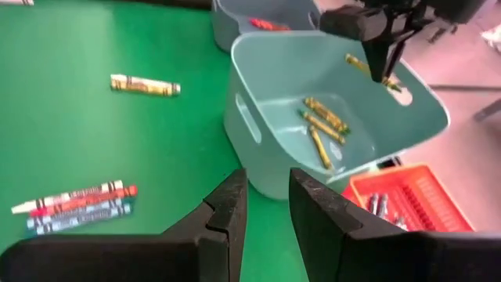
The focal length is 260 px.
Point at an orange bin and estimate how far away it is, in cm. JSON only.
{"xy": [419, 202], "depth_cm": 36.6}
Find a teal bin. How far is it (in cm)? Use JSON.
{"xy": [291, 67], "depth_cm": 37.5}
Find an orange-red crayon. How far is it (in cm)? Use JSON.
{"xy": [127, 192], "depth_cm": 26.9}
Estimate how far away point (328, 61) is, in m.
0.41
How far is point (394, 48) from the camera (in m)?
0.29
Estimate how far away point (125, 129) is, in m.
0.32
